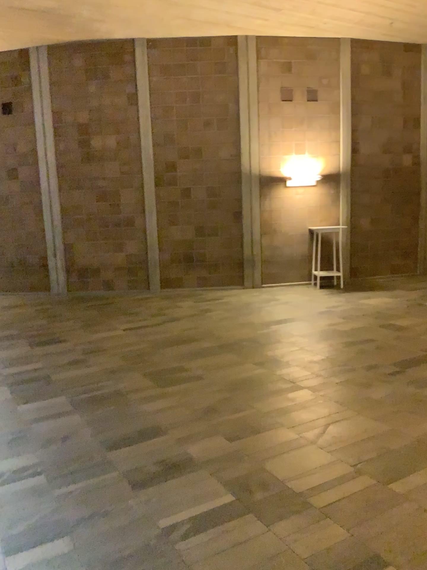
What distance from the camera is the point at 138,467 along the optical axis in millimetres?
2928

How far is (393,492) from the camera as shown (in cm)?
258

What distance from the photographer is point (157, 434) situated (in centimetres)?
335

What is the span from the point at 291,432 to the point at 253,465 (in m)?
0.52

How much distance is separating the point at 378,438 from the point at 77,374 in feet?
9.33

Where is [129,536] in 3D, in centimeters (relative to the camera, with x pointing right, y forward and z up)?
(-41, 231, -125)

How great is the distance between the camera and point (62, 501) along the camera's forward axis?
103 inches

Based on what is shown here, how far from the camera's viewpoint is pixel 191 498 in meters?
2.59

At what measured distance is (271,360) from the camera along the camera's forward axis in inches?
192

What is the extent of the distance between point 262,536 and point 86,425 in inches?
68.0

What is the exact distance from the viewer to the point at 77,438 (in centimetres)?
334

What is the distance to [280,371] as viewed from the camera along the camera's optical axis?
4.54m

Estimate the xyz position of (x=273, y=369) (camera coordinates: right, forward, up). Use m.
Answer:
(0.59, 4.61, -0.88)

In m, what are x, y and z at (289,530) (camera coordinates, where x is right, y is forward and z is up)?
(0.37, 2.32, -1.22)

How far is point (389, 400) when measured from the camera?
3.77 metres
